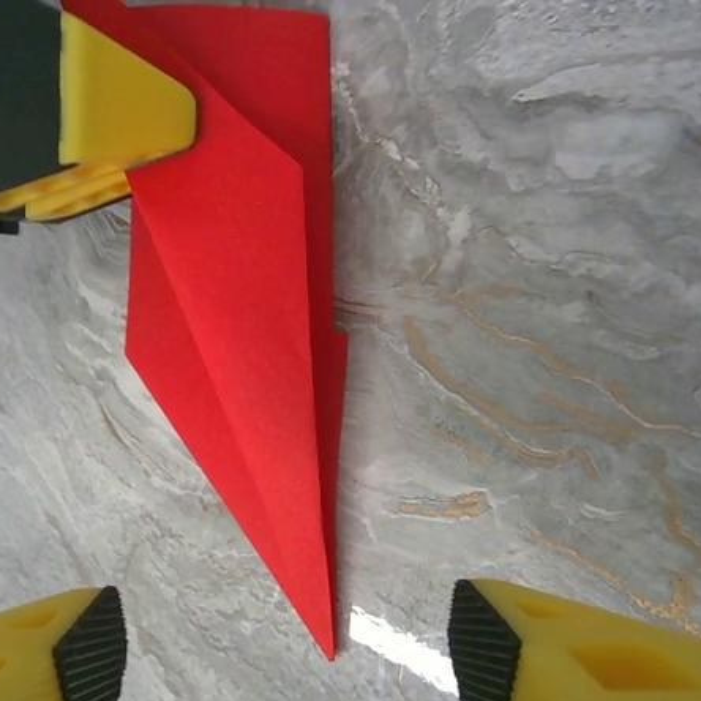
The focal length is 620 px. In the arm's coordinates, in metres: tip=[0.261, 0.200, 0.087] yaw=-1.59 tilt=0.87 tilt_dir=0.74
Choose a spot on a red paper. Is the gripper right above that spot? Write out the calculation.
Red paper: pixel (237, 351)
Where the gripper would land: (477, 554)
Error right in the picture ≈ -0.052 m
Error up in the picture ≈ 0.054 m
Picture right, in the arm's axes = (cos(yaw), sin(yaw)) = (cos(-1.59), sin(-1.59)) = (-0.019, -1.000)
Picture up, in the arm's axes = (-sin(yaw), cos(yaw)) = (1.000, -0.019)
Move = error right · picture right + error up · picture up = -0.052 · (-0.019, -1.000) + 0.054 · (1.000, -0.019) = (0.055, 0.051) m
Target = tip + move = (0.261, 0.200) + (0.055, 0.051) = (0.316, 0.251) m
Length of the move = √(0.055² + 0.051²) = 0.075 m
Lined up (within 0.02 m)? 0.075 ≥ 0.02, so no
